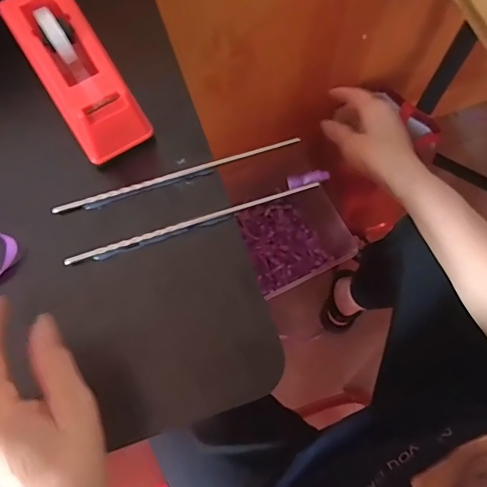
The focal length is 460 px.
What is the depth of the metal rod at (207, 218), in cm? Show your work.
Endpoints: (63, 263), (319, 185)
Actual span ≈ 22.9 cm
Apparent span = √((319 - 63)² + (263 - 185)²) = 268 px
Distance = focal length · actual span / apparent span = 460 · 22.9 / 268 = 39.3 cm
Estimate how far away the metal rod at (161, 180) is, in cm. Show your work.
Endpoints: (51, 213), (300, 139)
Actual span ≈ 22.7 cm
Apparent span = √((300 - 51)² + (213 - 139)²) = 260 px
Distance = focal length · actual span / apparent span = 460 · 22.7 / 260 = 40.2 cm
